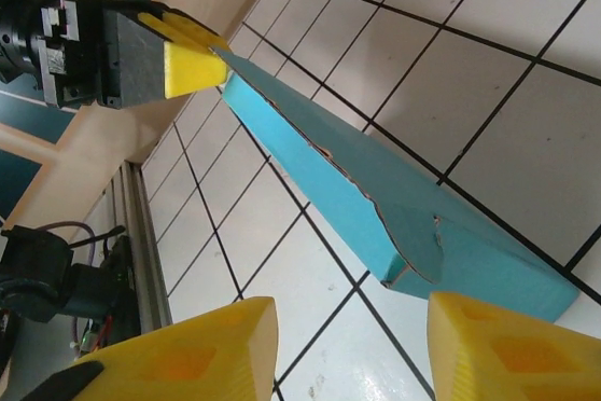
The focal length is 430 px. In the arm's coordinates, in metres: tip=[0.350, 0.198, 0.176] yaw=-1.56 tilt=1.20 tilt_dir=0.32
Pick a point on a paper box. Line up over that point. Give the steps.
Paper box: at (421, 240)
Going straight down, the gripper lands at: (572, 393)
Offset right in the image ≈ 0.000 m
Offset up in the image ≈ 0.032 m
Image right, in the arm's axes = (cos(yaw), sin(yaw)) = (cos(-1.56), sin(-1.56)) = (0.011, -1.000)
Image up, in the arm's axes = (-sin(yaw), cos(yaw)) = (1.000, 0.011)
Move = offset right × image right + offset up × image up = 0.000 × (0.011, -1.000) + 0.032 × (1.000, 0.011) = (0.032, 0.000) m
Target = tip + move = (0.350, 0.198) + (0.032, 0.000) = (0.382, 0.198) m
Length of the move = √(0.032² + 0.000²) = 0.032 m
Lined up before the move (within 0.02 m)? 0.032 ≥ 0.02, so no
